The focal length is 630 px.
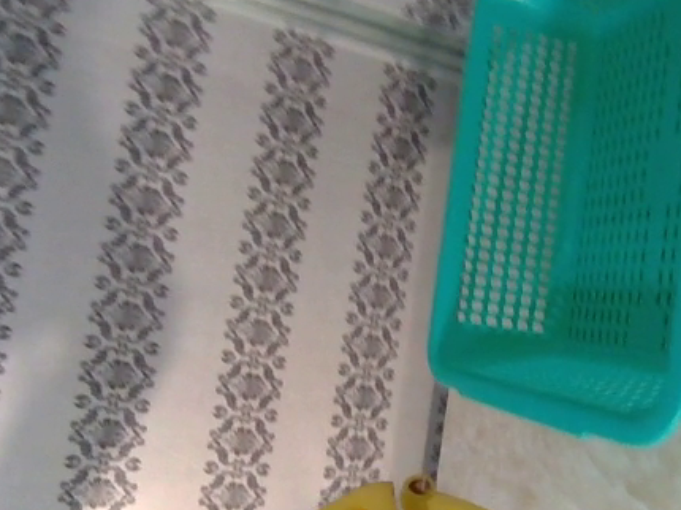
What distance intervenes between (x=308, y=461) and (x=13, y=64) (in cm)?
50.2

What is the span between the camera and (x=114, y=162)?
2.148ft

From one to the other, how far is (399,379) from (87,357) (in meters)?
0.341

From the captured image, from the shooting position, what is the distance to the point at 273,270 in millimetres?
701

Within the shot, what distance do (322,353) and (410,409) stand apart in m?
0.133

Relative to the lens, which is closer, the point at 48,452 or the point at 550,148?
the point at 550,148

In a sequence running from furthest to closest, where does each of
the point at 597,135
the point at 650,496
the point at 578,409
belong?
1. the point at 597,135
2. the point at 650,496
3. the point at 578,409

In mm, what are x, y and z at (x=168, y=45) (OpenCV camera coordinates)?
(-176, -217, 675)

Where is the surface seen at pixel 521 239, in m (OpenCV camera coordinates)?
(0.151, -0.012, 0.509)

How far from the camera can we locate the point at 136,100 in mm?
663

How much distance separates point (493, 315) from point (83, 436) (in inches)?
16.65

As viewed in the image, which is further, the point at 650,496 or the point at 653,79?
the point at 653,79

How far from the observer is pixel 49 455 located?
2.046 feet

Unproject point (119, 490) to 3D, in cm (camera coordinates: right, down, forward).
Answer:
(-22.3, 23.9, 64.1)

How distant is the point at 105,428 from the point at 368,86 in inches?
18.55

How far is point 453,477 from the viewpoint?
0.631m

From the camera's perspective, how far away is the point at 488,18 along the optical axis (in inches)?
20.38

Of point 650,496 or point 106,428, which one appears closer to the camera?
point 650,496

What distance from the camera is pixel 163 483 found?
654mm

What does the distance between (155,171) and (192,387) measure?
0.227 metres

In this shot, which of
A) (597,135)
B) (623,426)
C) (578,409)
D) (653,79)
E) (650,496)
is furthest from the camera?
(597,135)

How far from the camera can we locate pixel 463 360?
1.579ft

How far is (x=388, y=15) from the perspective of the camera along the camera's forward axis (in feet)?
2.357
